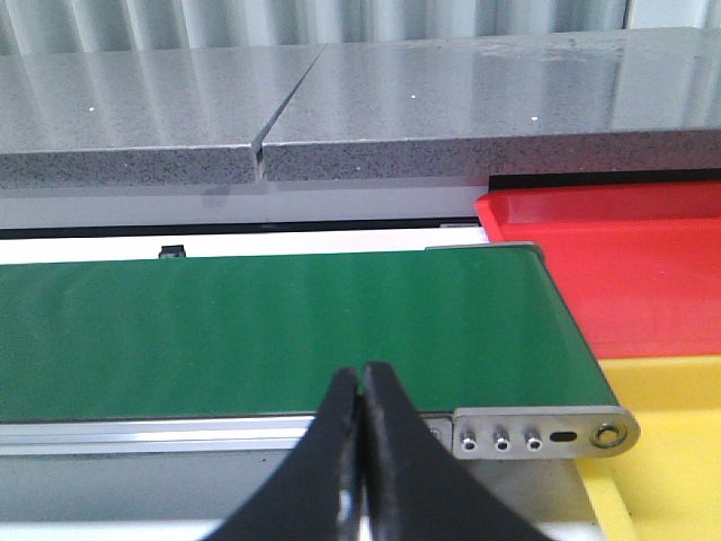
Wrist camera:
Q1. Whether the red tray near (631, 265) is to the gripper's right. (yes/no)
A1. yes

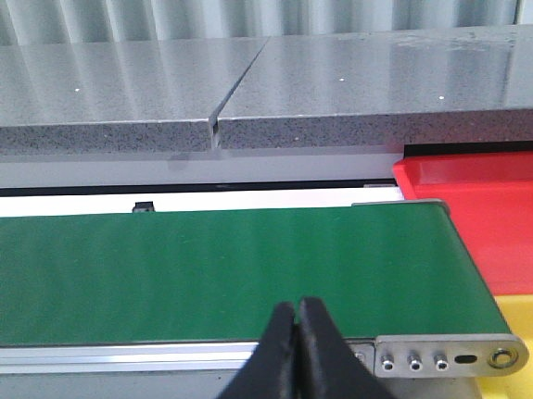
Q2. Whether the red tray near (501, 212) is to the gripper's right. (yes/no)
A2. yes

